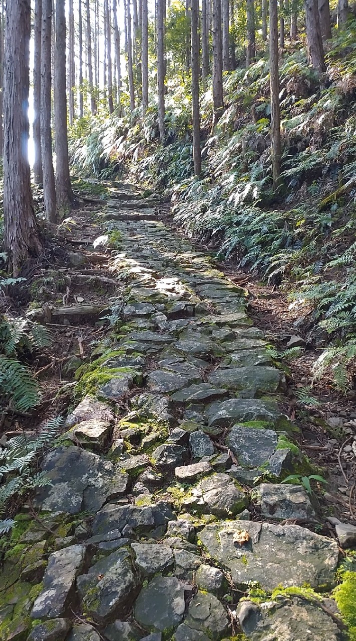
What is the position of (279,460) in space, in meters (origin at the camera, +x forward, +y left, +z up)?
(2.44, -0.61, -0.85)

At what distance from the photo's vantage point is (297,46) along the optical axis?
13.0 meters

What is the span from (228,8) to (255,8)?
149cm

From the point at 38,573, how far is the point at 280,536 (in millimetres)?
1151

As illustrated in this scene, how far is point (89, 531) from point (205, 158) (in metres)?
12.2

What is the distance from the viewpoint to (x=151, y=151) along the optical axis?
17.0 meters

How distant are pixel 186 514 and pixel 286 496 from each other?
21.5 inches

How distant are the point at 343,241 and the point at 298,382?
2941 millimetres

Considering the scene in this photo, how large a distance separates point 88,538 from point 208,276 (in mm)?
5181

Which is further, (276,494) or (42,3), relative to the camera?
(42,3)

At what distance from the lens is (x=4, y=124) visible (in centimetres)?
611

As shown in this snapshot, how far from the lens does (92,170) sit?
68.5ft

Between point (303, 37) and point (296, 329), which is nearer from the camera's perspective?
point (296, 329)

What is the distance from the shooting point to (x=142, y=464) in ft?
8.29

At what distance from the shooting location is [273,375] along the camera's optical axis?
3.58 m

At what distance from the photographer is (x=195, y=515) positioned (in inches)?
84.8

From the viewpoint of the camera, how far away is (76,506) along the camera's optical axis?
225 cm

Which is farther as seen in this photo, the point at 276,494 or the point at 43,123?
the point at 43,123

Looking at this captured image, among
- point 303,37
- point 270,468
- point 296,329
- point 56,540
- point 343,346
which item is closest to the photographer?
point 56,540

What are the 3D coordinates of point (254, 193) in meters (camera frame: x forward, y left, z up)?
(8.30, -1.57, 2.60)

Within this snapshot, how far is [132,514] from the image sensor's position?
215 centimetres

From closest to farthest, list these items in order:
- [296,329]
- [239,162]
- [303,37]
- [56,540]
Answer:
[56,540] → [296,329] → [239,162] → [303,37]

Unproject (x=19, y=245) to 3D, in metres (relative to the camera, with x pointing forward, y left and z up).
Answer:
(6.10, 2.39, 1.14)
